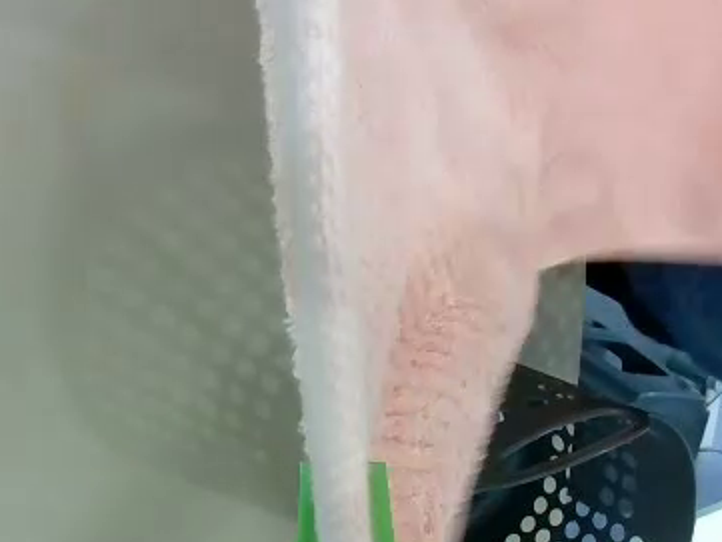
### does the spot at pixel x=549, y=297 exceed 1 metre in distance from the camera
No

### does the spot at pixel x=245, y=379 exceed 0.3 metres in distance from the camera
Yes

### does the spot at pixel x=61, y=519 exceed 0.21 metres in distance from the camera
Yes

### does the spot at pixel x=623, y=469 exceed 0.7 metres in distance from the camera
No

### does the spot at pixel x=133, y=231 exceed 0.7 metres in distance from the camera
No

